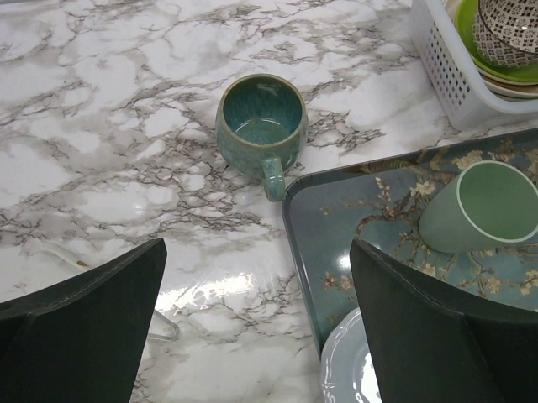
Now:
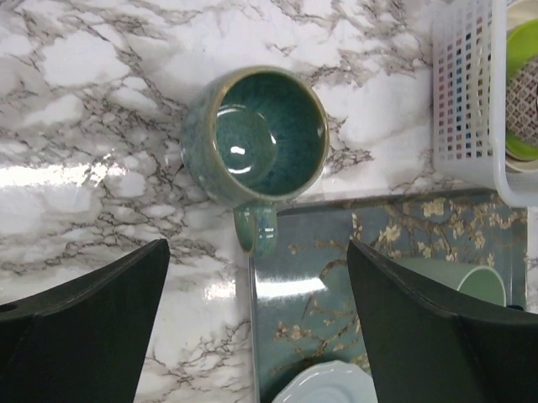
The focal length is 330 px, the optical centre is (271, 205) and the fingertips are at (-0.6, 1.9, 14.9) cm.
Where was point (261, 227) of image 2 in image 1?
[271, 174]
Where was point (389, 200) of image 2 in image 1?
[408, 159]
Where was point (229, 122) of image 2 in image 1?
[253, 130]
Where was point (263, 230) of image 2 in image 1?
[274, 178]
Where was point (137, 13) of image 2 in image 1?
[190, 91]
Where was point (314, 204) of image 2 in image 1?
[329, 170]
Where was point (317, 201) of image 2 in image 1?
[335, 169]
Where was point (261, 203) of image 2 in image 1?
[266, 155]
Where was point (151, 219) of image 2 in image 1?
[211, 202]
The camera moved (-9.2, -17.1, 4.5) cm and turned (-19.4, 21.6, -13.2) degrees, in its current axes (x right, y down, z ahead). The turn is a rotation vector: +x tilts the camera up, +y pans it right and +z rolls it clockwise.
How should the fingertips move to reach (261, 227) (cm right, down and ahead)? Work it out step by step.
In image 1: (271, 174)
Lens distortion: small
With the camera's turn undone = (271, 174) rotated by (19.4, -21.6, 13.2) degrees = (157, 30)
Shift in y = 30 - 227 = -197 px
Pixels from centre = 30 - 205 = -175 px
Depth = (focal length × move down - pixels from centre × move ahead) / shift = (330 × (-17.1) - (-175) × 4.5) / (-197) = (-5643 - (-787.5)) / (-197) = -4855.5 / (-197) = 24.6 cm
Right of the camera = (x - centre x) × depth / focal length = (261 - 271) × 24.6 / 330 = -0.7 cm
Down from the camera = (y - centre y) × depth / focal length = (227 - 205) × 24.6 / 330 = 1.6 cm
Offset = (right, down, depth) - fingertips = (-0.7, 1.6, 24.6) - (-0.6, 1.9, 14.9) = (-0.1, -0.3, 9.7) cm
Between the fingers? no
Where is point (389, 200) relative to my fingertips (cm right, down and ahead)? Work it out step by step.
In image 1: (408, 159)
Lens distortion: small
With the camera's turn undone = (408, 159) rotated by (19.4, -21.6, 13.2) degrees = (302, 64)
Shift in y = 64 - 200 = -136 px
Pixels from centre = 64 - 205 = -141 px
Depth = (focal length × move down - pixels from centre × move ahead) / shift = (330 × (-17.1) - (-141) × 4.5) / (-136) = (-5643 - (-634.5)) / (-136) = -5008.5 / (-136) = 36.8 cm
Right of the camera = (x - centre x) × depth / focal length = (389 - 271) × 36.8 / 330 = 13.2 cm
Down from the camera = (y - centre y) × depth / focal length = (200 - 205) × 36.8 / 330 = -0.6 cm
Offset = (right, down, depth) - fingertips = (13.2, -0.6, 36.8) - (-0.6, 1.9, 14.9) = (13.8, -2.5, 21.9) cm
Between the fingers? no
